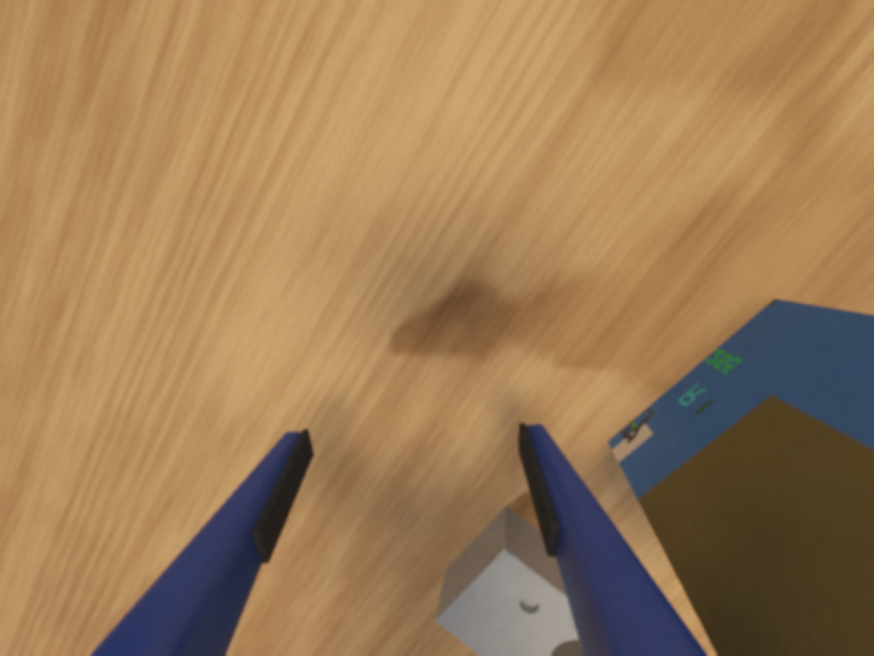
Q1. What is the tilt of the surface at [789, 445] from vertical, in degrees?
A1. 0°

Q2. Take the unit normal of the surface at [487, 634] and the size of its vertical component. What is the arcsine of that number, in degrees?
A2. 90°

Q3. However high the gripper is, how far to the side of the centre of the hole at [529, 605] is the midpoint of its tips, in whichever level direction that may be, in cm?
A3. 9cm

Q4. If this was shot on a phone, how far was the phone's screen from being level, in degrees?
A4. 15°

